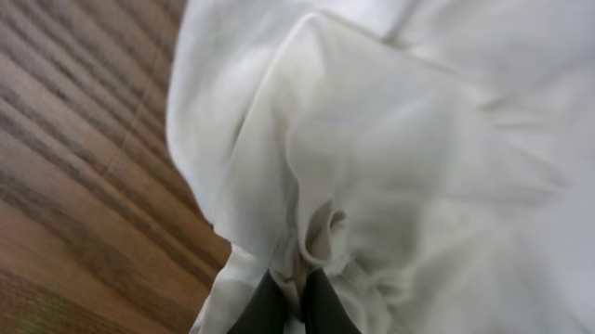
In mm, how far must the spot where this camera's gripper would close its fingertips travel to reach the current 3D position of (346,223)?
26

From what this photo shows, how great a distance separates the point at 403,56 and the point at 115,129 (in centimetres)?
8.9

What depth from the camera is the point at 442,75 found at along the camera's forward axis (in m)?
0.091

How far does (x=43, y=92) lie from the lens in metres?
0.084

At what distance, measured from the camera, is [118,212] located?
0.333 ft

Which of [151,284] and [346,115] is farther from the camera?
[151,284]

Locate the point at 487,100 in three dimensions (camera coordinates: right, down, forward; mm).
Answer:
(61, -21, 96)

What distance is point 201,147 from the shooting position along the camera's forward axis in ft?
0.305

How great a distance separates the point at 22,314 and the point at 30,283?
0.016 metres

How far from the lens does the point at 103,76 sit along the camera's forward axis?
3.31 inches

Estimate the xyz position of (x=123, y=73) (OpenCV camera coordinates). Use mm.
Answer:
(-49, -27, 84)

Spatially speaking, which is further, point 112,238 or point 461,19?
point 112,238

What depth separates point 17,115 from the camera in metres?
0.086

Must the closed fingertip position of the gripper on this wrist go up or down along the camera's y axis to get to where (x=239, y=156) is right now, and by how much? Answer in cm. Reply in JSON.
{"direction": "up", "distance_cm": 3.7}

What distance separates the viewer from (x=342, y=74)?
88 mm

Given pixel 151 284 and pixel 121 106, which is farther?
pixel 151 284

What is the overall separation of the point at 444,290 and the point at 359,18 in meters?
0.109

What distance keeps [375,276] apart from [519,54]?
0.292 feet

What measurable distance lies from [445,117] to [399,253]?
5.3 cm

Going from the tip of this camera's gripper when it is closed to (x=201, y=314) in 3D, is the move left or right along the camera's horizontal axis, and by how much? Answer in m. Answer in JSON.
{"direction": "left", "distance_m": 0.038}

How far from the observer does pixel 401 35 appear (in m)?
0.086

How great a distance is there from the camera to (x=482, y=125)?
0.325 feet

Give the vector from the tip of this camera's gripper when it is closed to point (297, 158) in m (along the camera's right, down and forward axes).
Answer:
(0.001, -0.037, 0.002)

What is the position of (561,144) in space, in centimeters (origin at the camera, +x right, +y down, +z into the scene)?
(9.1, -0.8, 10.2)
